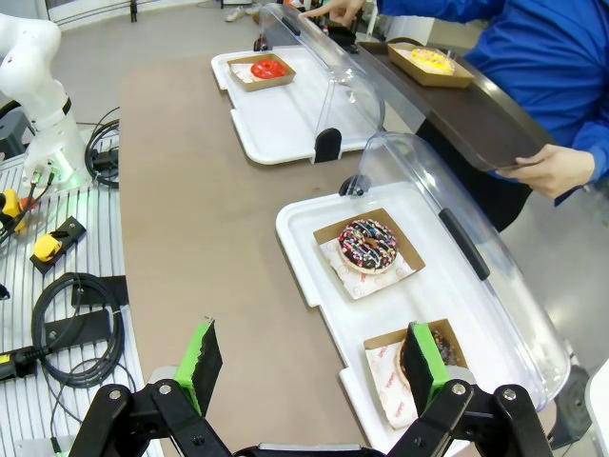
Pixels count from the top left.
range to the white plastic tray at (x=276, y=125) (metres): 0.717
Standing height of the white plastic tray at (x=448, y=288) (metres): 0.028
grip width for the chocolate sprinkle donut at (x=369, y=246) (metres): 0.091
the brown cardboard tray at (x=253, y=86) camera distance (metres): 0.773
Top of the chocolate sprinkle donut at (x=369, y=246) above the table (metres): 0.042
